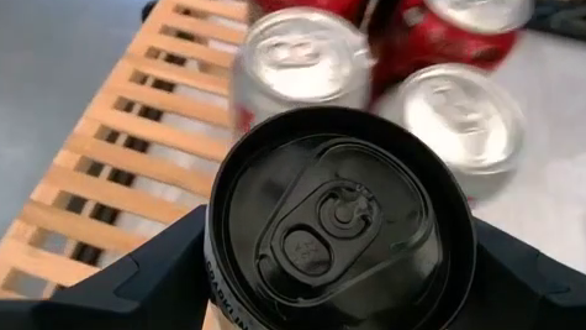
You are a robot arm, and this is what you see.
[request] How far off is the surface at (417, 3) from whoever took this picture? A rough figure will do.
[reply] 0.20 m.
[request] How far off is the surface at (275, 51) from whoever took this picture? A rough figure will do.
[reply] 0.17 m.
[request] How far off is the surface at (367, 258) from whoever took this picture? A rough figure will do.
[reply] 0.08 m.
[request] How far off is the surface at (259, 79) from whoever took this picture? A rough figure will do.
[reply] 0.16 m.
